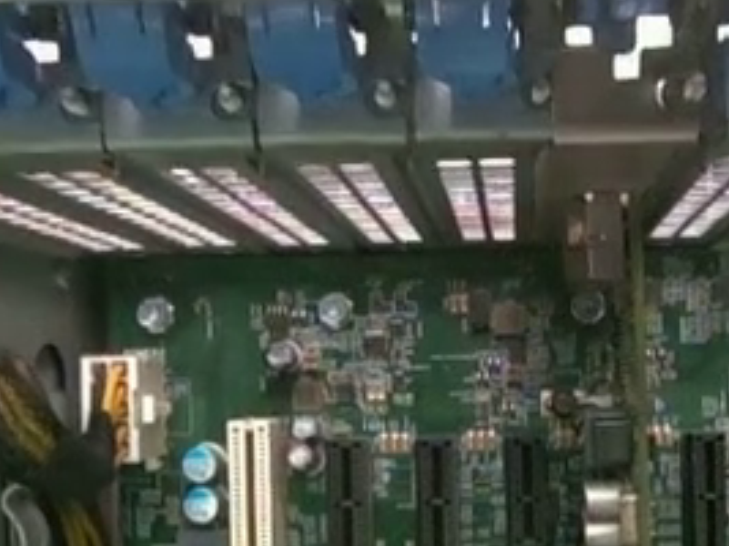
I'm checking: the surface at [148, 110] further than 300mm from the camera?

no

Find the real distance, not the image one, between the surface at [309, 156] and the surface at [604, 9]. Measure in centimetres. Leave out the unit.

4.5

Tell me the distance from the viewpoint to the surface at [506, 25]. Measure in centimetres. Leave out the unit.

13.3

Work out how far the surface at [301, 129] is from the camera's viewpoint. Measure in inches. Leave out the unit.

5.8

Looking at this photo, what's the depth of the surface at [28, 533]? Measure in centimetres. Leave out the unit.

21.5

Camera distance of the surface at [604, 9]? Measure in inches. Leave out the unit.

5.4

